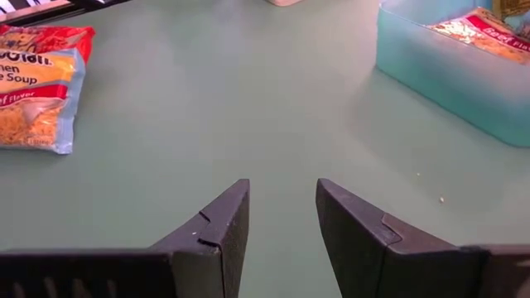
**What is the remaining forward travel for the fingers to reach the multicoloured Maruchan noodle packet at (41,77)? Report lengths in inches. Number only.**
7.4

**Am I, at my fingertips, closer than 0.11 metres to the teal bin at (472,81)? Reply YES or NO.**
NO

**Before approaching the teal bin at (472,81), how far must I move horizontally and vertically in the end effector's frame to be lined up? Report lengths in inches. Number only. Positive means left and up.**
(-6.4, +1.2)

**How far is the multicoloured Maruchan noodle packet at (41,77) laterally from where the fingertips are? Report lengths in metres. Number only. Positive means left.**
+0.240

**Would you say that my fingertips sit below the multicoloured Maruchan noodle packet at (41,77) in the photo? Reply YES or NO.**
YES

